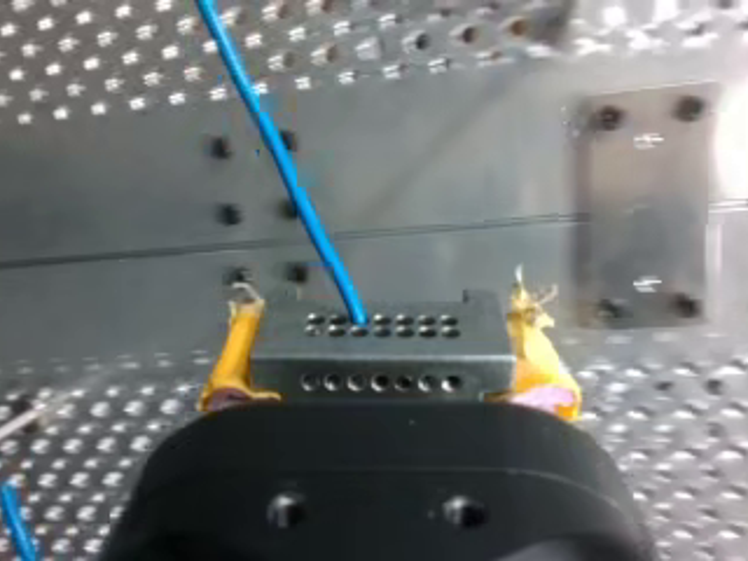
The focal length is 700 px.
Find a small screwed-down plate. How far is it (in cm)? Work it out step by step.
Position in the image: (643, 150)
Endpoints: (642, 324), (648, 88)
Span in pixels = sqrt((648 - 642)**2 + (324 - 88)**2) = 236 px
Physical span ~ 10.0 cm
Depth = focal length * physical span / span in pixels = 700 * 10.0 / 236 = 29.7 cm
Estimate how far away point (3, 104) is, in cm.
34.2
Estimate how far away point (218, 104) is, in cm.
32.1
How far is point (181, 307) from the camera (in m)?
0.349
